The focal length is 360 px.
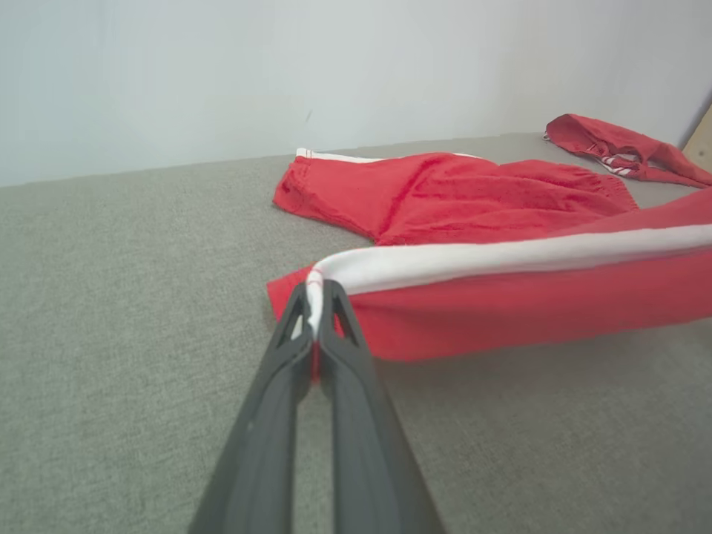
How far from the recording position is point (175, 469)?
0.142 meters

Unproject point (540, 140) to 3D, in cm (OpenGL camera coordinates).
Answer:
(28.6, 19.8, -61.1)

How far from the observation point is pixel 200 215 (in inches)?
11.23

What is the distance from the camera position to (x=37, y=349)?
16.8 cm

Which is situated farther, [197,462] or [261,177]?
[261,177]

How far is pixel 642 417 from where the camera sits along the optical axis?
0.214m

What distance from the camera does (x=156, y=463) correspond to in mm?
142

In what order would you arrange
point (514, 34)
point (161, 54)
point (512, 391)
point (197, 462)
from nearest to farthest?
point (197, 462) → point (512, 391) → point (161, 54) → point (514, 34)

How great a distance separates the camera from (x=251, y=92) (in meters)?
0.543

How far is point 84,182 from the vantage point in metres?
0.320

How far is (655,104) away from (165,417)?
1348 mm

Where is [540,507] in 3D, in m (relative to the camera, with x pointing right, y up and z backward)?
(0.083, -0.109, -0.166)

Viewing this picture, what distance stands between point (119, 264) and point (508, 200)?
1.063ft

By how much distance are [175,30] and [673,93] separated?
125.0 centimetres

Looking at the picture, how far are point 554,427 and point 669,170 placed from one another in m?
0.483

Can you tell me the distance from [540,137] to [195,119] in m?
0.545

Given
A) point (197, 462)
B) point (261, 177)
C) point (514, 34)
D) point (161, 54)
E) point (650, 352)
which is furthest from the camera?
point (514, 34)

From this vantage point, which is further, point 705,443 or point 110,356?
point 705,443

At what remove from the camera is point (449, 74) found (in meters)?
0.698

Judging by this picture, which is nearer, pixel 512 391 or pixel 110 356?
pixel 110 356

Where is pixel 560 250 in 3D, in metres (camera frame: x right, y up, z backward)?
(0.089, 0.007, -0.171)

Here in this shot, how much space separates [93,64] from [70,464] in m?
0.498

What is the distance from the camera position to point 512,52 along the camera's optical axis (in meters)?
0.739
